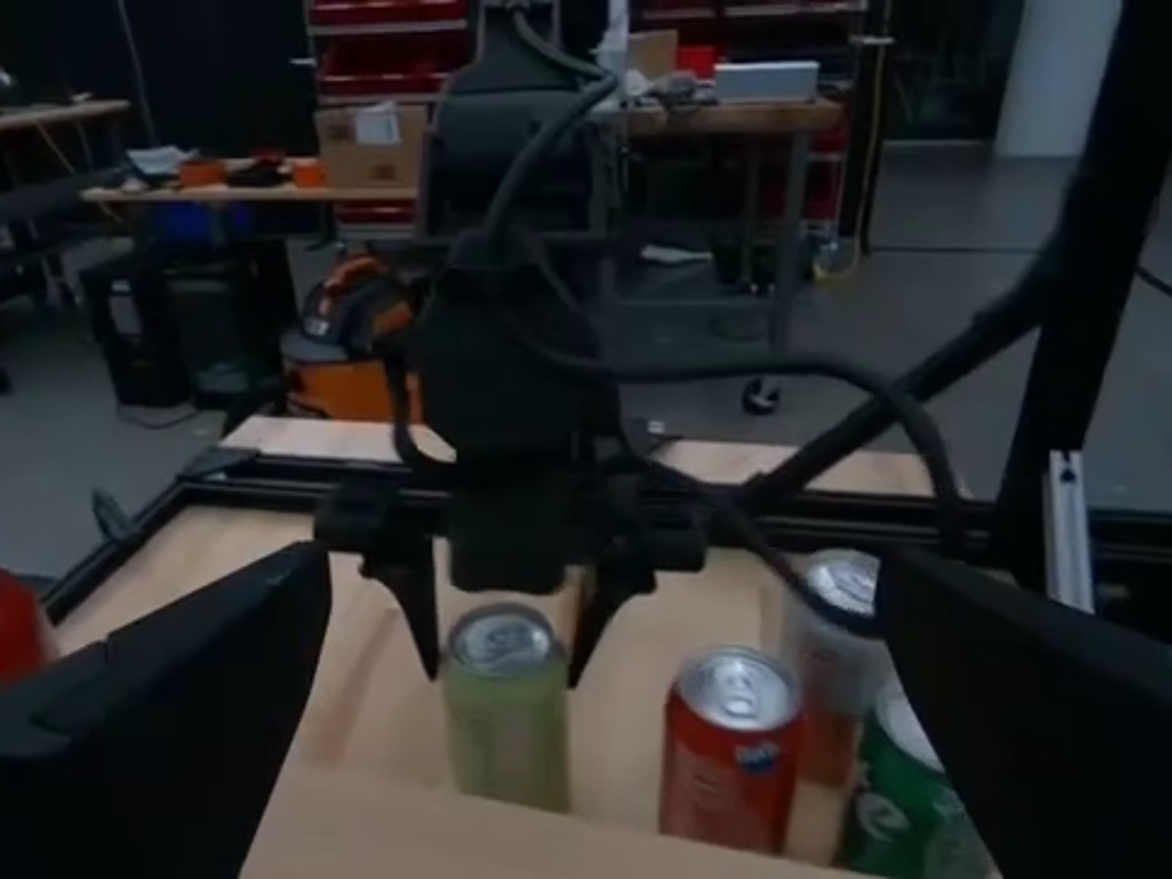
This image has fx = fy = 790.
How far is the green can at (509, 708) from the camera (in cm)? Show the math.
Real span ≈ 5.7 cm
Opposite edges: (448, 710), (566, 707)
Span in pixels = √((566 − 448)² + (710 − 707)²) = 118 px
Distance = focal length × real span ÷ span in pixels = 790 × 5.7 ÷ 118 = 38.2 cm
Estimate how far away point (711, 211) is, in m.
3.260
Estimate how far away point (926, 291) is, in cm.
353.6
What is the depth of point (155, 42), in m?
3.953
